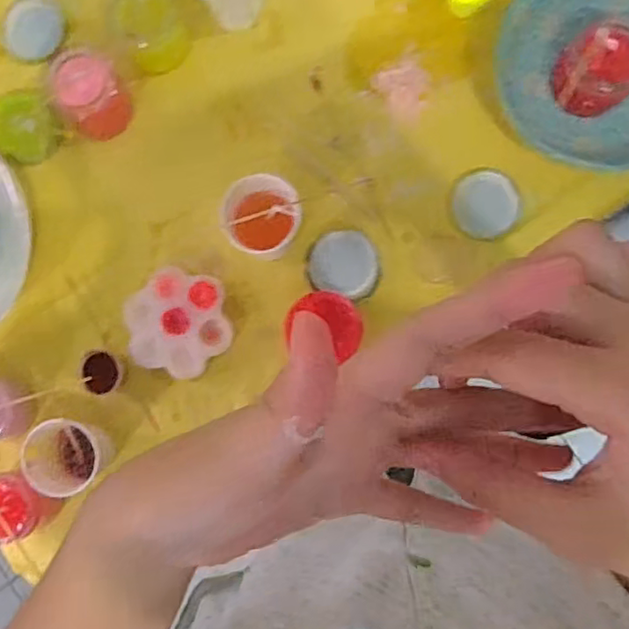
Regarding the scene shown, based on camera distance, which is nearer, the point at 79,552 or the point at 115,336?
the point at 79,552

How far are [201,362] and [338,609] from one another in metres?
0.383

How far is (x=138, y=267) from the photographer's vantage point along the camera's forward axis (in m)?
0.689

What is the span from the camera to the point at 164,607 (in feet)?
0.840

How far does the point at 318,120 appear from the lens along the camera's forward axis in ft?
2.299

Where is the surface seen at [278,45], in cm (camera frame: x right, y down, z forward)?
(-4.1, -28.4, 69.6)

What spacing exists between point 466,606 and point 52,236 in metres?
0.574

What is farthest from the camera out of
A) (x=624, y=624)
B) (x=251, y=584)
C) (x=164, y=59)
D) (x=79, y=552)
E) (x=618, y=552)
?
(x=164, y=59)

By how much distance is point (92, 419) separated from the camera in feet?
2.165

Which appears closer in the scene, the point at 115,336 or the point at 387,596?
the point at 387,596

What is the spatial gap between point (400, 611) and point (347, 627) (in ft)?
0.104

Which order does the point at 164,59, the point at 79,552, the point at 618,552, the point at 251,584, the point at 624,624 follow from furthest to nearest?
1. the point at 164,59
2. the point at 251,584
3. the point at 624,624
4. the point at 79,552
5. the point at 618,552

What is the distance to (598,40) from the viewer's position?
611 mm

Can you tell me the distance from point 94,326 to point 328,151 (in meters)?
0.320

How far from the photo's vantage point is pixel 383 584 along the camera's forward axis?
1.110 feet

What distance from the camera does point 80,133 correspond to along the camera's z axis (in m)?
0.685

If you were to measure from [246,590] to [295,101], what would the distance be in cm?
52.0

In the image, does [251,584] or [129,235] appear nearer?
[251,584]

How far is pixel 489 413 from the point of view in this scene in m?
0.224

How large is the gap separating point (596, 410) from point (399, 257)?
1.600ft

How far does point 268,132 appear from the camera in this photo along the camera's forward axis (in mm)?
705

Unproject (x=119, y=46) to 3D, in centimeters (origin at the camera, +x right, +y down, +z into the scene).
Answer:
(-19.9, -26.9, 64.7)

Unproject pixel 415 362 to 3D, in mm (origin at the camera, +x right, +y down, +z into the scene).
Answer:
(30, 15, 194)
